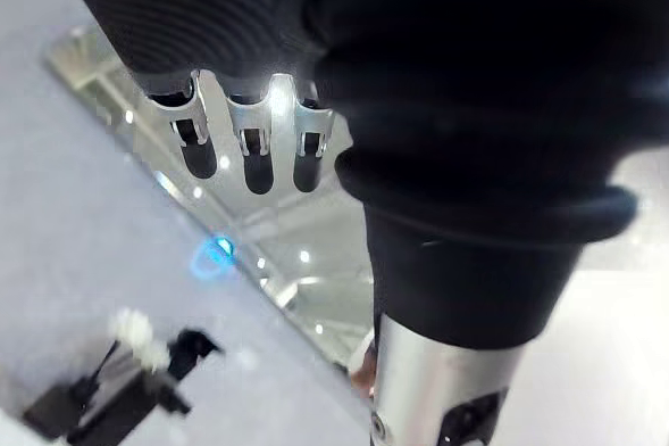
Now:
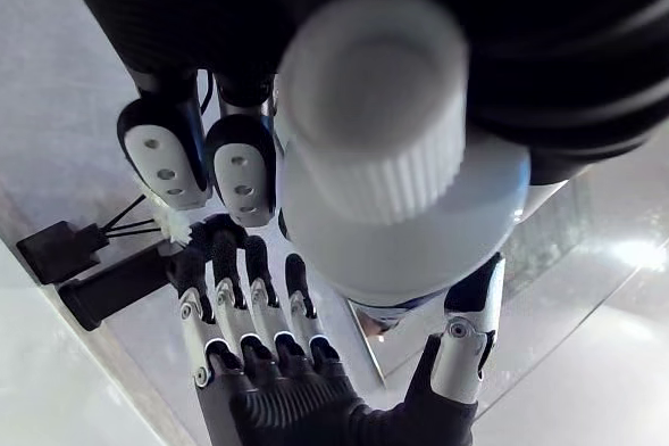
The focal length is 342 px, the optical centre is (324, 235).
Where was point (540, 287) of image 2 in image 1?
hidden
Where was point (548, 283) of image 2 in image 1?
hidden
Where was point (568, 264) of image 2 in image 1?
hidden
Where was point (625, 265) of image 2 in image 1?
hidden
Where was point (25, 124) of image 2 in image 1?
[2, 306]
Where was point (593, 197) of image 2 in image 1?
hidden
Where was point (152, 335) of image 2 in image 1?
out of view
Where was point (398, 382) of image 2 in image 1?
hidden
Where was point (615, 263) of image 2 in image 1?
hidden
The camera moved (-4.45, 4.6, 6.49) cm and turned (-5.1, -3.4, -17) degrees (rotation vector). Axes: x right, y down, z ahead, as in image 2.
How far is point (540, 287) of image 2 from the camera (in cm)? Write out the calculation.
Match in image 1: hidden, so can't triangulate
Depth ≈ 75.0 cm
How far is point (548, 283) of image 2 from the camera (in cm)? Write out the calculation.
Match in image 1: hidden, so can't triangulate
Depth ≈ 76.1 cm
